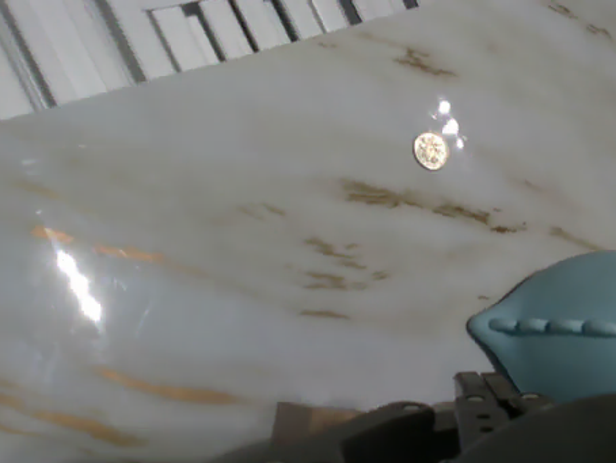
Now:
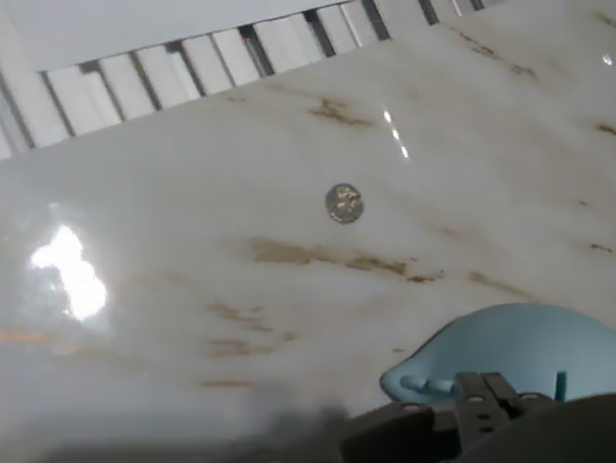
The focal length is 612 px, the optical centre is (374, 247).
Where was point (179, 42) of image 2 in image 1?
out of view
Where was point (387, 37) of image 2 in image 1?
out of view
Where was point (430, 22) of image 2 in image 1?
out of view
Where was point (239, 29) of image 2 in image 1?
out of view
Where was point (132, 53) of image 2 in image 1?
out of view
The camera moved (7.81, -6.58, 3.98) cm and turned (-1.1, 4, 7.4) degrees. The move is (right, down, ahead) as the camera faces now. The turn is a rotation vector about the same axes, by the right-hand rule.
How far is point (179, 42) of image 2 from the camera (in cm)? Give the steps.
Same point in image 1: out of view, so can't triangulate
Estimated depth ≈ 35.4 cm
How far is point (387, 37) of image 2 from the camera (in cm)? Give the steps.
Same point in image 1: out of view, so can't triangulate
Estimated depth ≈ 42.2 cm
